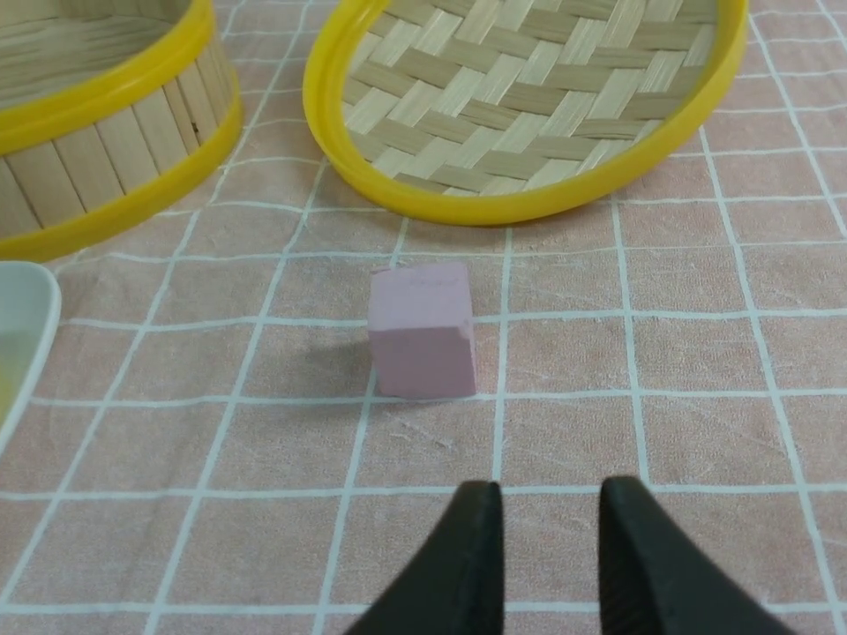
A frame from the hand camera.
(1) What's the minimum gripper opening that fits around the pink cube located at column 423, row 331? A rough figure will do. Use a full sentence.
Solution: To grasp the pink cube located at column 423, row 331, the gripper must open about 3 cm.
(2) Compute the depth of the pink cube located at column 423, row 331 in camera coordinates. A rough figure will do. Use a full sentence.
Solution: The distance from the camera to the pink cube located at column 423, row 331 is 26 cm.
